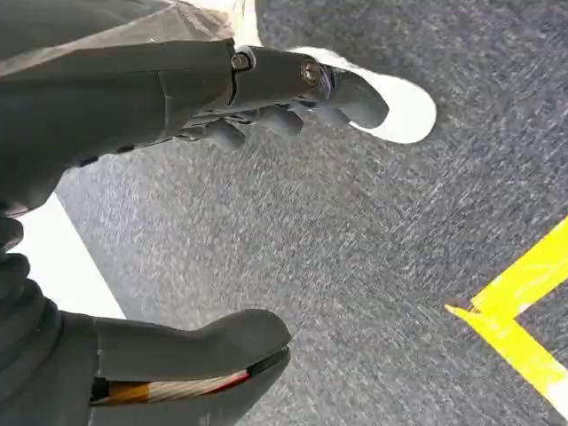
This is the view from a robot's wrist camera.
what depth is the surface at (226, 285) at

approx. 1.051 m

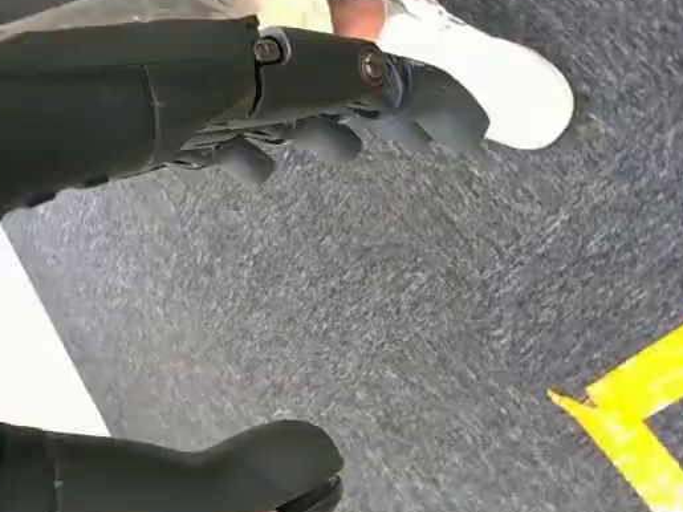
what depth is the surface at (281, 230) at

approx. 0.913 m

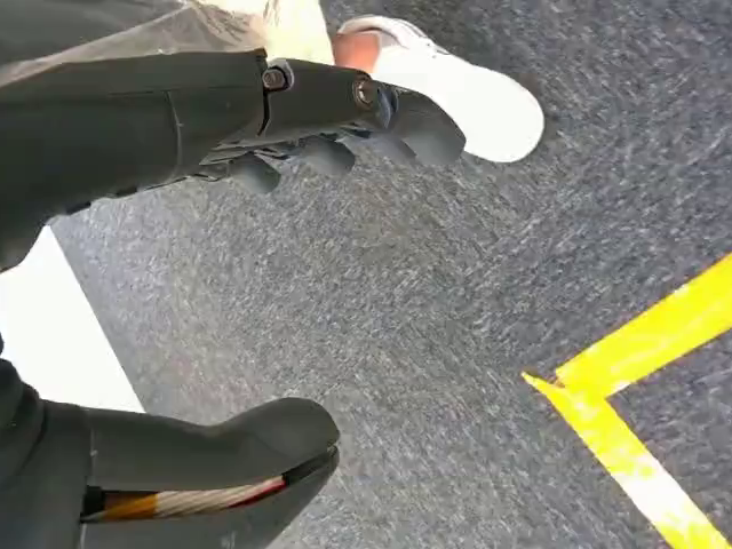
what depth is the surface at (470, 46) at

approx. 0.643 m

